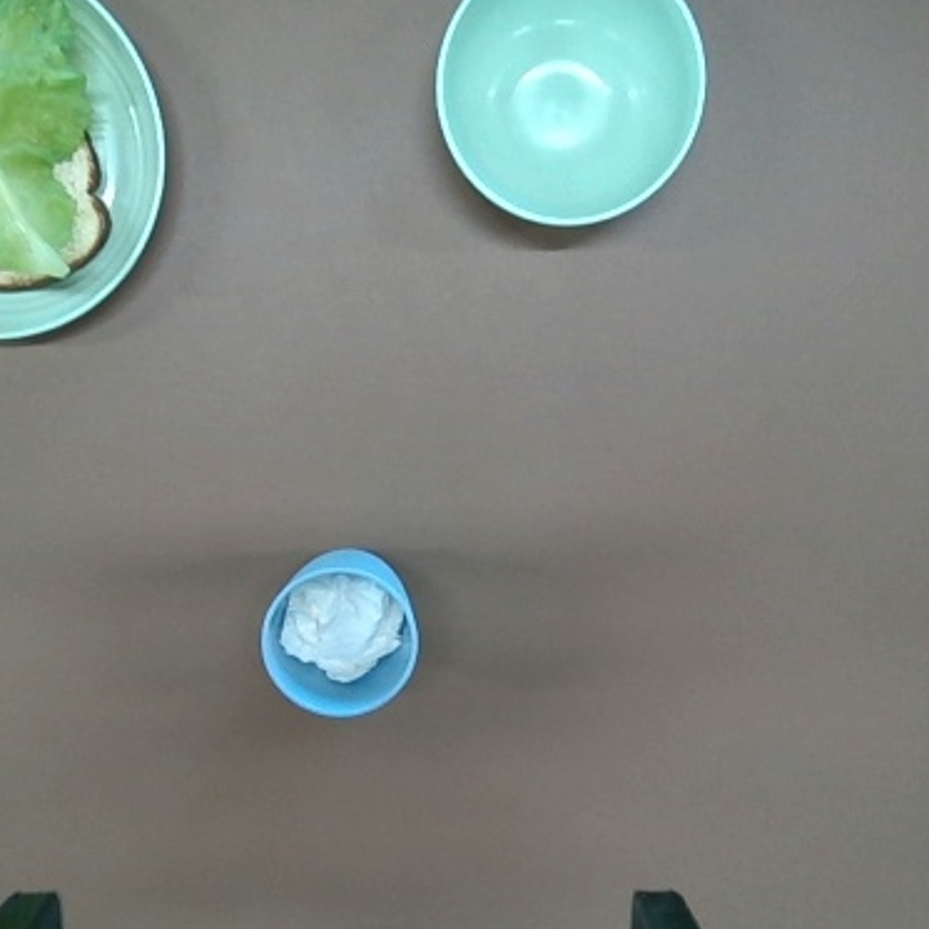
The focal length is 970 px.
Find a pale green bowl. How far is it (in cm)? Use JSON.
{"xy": [571, 70], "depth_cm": 51.8}
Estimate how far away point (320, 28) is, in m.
0.521
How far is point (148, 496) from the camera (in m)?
0.574
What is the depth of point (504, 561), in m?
0.584
